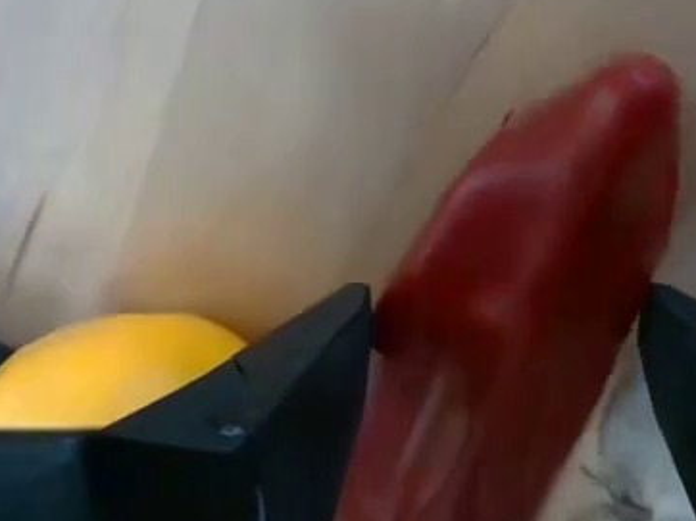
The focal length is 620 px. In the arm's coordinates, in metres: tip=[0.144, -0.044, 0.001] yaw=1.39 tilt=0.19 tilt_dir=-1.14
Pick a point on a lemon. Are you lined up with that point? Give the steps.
Lemon: at (100, 372)
Spot straight below the gripper: (488, 312)
Gap right in the picture ≈ -0.074 m
Gap up in the picture ≈ -0.017 m
Picture right, in the arm's axes = (cos(yaw), sin(yaw)) = (cos(1.39), sin(1.39)) = (0.180, 0.984)
Picture up, in the arm's axes = (-sin(yaw), cos(yaw)) = (-0.984, 0.180)
Move = gap right × picture right + gap up × picture up = -0.074 × (0.180, 0.984) + (-0.017) × (-0.984, 0.180) = (0.003, -0.076) m
New position = tip + move = (0.144, -0.044) + (0.003, -0.076) = (0.147, -0.120) m
Length of the move = √(0.003² + (-0.076)²) = 0.076 m
Lined up (within 0.02 m)? 0.076 ≥ 0.02, so no
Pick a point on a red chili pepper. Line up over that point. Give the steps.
Red chili pepper: at (531, 304)
Spot straight below the gripper: (488, 312)
Gap right in the picture ≈ 0.006 m
Gap up in the picture ≈ 0.009 m
Picture right, in the arm's axes = (cos(yaw), sin(yaw)) = (cos(1.39), sin(1.39)) = (0.180, 0.984)
Picture up, in the arm's axes = (-sin(yaw), cos(yaw)) = (-0.984, 0.180)
Move = gap right × picture right + gap up × picture up = 0.006 × (0.180, 0.984) + 0.009 × (-0.984, 0.180) = (-0.008, 0.008) m
New position = tip + move = (0.144, -0.044) + (-0.008, 0.008) = (0.136, -0.036) m
Length of the move = √((-0.008)² + 0.008²) = 0.011 m
Lined up before moving (within 0.02 m)? 0.011 < 0.02, so yes
